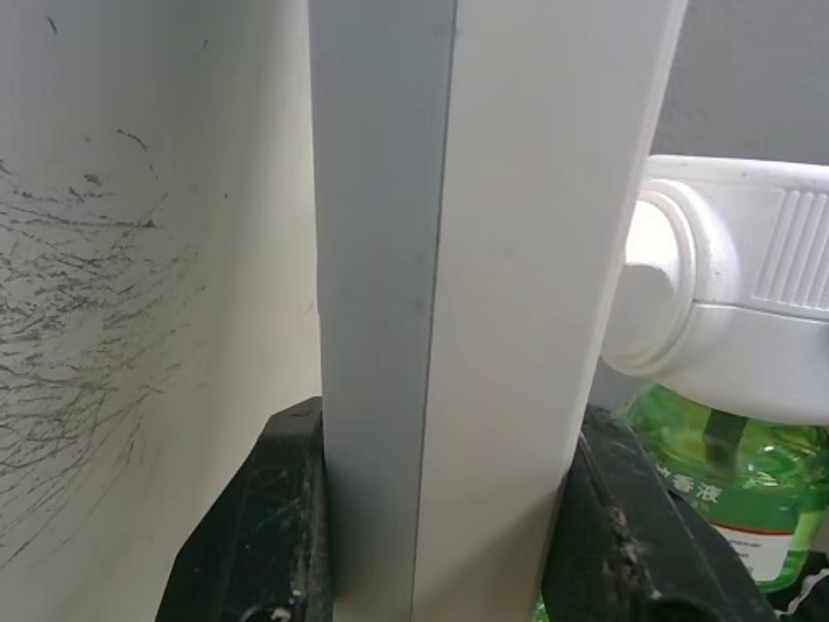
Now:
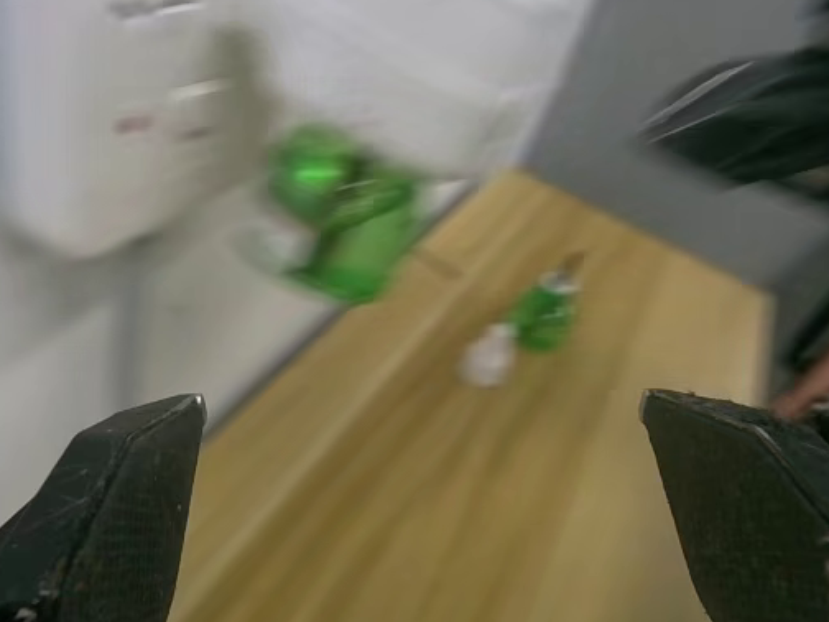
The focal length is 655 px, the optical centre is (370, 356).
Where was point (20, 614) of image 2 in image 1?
on the gripper
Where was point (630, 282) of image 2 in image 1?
hidden
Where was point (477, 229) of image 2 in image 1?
hidden
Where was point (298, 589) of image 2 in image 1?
out of view
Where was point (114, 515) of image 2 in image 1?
on the gripper
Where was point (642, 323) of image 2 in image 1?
hidden
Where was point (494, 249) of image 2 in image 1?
hidden
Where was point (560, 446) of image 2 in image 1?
out of view
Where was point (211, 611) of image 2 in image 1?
out of view
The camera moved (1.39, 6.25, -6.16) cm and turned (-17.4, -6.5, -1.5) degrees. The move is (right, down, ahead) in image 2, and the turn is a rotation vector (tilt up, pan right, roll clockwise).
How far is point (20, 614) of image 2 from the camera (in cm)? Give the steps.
In image 1: it moves with the camera, so can't triangulate
Estimated depth ≈ 5.6 cm
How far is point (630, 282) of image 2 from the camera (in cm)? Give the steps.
In image 1: hidden, so can't triangulate
Estimated depth ≈ 56.9 cm
